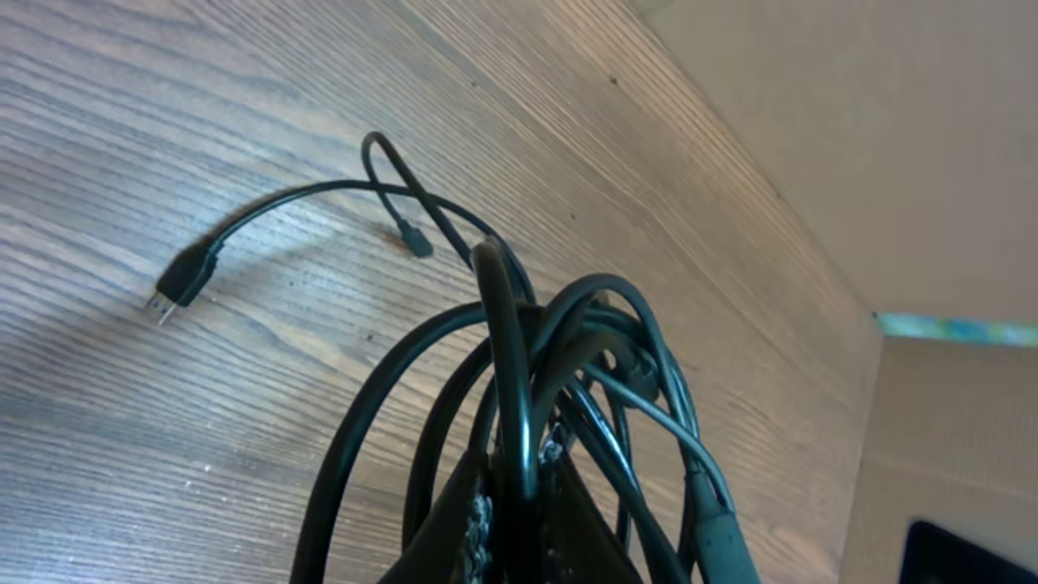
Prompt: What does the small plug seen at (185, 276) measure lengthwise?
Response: About 4.4 cm

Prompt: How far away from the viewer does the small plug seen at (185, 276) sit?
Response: About 26.2 cm

